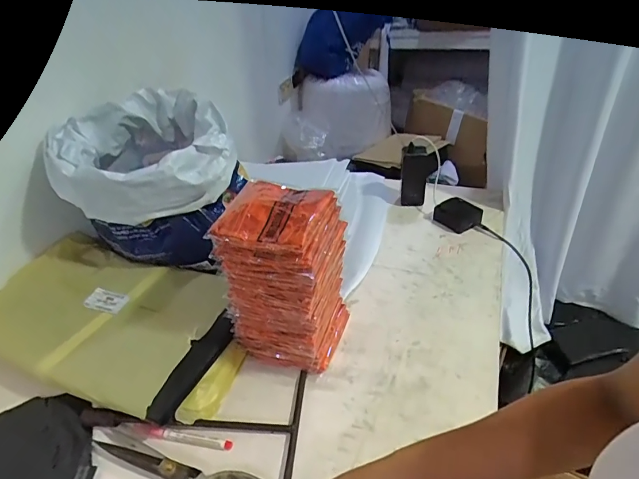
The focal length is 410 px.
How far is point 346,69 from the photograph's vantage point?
1.470m

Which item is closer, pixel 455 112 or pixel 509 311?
pixel 509 311

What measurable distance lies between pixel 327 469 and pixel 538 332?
78.3 centimetres

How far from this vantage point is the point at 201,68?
1.395 m

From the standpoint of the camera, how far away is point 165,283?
2.241ft

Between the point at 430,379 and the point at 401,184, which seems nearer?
the point at 430,379

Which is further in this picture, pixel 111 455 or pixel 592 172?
pixel 592 172

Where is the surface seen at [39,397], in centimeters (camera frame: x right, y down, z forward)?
(-41.6, 23.4, 60.9)

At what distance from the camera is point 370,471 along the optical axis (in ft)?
1.267

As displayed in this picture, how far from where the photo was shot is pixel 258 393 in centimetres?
59.4

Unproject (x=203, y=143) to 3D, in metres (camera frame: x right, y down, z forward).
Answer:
(-0.182, -0.151, 0.641)

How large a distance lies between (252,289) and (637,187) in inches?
35.20

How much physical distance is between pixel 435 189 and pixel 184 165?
57.0 centimetres

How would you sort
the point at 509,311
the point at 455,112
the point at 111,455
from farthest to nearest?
the point at 455,112, the point at 509,311, the point at 111,455

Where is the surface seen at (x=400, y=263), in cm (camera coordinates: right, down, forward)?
(15.7, 4.6, 79.8)

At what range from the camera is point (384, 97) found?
1.421 m

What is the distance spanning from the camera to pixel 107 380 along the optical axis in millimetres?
546

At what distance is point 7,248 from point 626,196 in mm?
1249

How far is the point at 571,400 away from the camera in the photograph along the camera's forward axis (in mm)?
363

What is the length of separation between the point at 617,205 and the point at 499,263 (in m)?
0.411

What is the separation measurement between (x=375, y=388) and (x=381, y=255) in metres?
0.285

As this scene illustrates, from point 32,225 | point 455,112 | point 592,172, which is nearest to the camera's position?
point 32,225

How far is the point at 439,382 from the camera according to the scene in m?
0.584
